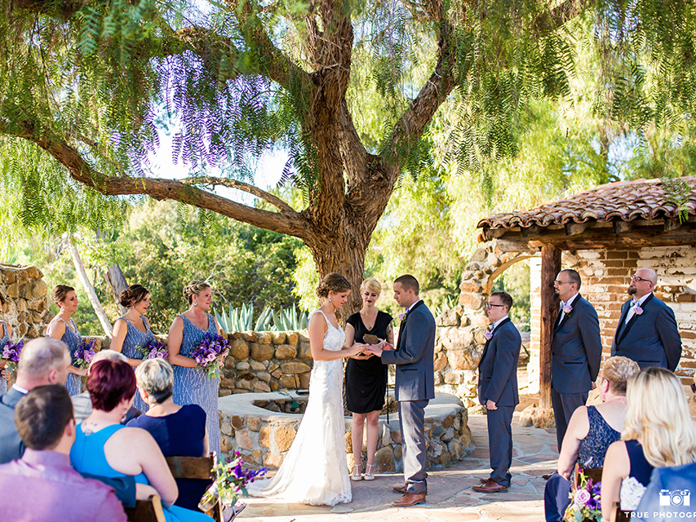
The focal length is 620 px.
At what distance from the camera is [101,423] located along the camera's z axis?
8.47 ft

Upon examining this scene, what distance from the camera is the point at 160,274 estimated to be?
19335 mm

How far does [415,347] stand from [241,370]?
5.28 m

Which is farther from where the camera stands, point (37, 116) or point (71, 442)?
point (37, 116)

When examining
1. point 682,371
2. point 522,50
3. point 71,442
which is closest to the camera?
point 71,442

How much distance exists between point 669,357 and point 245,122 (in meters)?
4.17

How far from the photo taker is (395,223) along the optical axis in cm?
1583

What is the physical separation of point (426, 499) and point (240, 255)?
52.0 ft

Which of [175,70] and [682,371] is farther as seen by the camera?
[682,371]

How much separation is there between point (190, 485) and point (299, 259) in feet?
45.0

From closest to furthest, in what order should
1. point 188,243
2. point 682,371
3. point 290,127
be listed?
1. point 290,127
2. point 682,371
3. point 188,243

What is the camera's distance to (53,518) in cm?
203

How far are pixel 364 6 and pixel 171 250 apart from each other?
1684 cm

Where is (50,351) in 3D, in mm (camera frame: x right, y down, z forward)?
(-1412, 431, 2909)

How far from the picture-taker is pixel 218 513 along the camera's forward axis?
10.5 feet

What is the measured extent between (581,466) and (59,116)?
3.86m

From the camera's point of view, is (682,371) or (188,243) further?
(188,243)

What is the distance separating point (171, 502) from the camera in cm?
265

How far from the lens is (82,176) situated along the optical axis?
205 inches

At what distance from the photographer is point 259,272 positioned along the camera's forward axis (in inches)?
813

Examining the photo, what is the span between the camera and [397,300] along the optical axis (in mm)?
5208

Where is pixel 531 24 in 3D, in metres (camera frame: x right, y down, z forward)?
(1.20, -1.55, 4.08)

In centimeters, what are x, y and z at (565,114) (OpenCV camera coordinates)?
(459, -309, 1315)
